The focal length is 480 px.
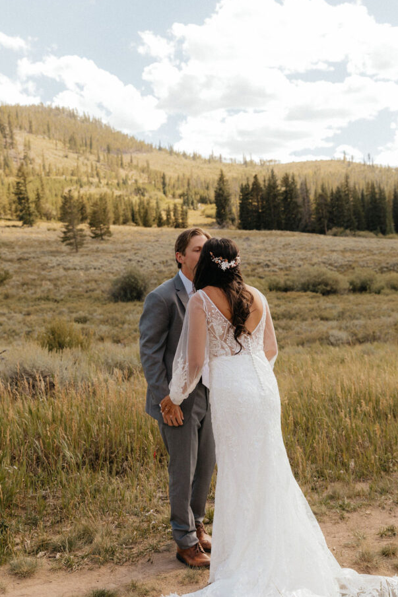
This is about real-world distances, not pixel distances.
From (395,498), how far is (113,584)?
2.57 meters

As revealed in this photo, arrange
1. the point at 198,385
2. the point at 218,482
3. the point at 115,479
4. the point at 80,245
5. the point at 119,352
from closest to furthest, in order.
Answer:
the point at 218,482 → the point at 198,385 → the point at 115,479 → the point at 119,352 → the point at 80,245

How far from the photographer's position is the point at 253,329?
9.49 ft

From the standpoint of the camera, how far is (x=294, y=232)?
72178 mm

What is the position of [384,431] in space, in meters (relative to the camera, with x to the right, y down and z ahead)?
(2.06, 1.48, 5.26)

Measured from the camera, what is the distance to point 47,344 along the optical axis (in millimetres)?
11275

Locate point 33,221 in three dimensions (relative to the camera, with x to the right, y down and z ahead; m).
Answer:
(-26.33, -12.20, 77.34)

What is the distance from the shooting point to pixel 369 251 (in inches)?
1694

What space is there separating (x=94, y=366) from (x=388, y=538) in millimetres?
5052

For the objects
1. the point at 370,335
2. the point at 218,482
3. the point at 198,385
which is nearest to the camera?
the point at 218,482

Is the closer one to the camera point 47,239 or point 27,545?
point 27,545

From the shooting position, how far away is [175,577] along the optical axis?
3196 millimetres

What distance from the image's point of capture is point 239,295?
9.19 ft

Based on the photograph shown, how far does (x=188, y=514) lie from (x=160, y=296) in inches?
60.2

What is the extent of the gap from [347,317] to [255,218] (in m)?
62.7

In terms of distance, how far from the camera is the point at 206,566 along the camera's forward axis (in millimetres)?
3277

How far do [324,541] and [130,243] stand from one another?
177ft

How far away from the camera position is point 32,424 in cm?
503

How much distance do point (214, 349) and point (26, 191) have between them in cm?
8125

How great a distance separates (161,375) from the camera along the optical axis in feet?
10.6

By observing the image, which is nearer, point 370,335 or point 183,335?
point 183,335

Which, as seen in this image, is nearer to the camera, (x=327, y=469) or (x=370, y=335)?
(x=327, y=469)

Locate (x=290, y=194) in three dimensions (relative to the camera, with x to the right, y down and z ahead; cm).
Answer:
(1495, -1691, 7844)
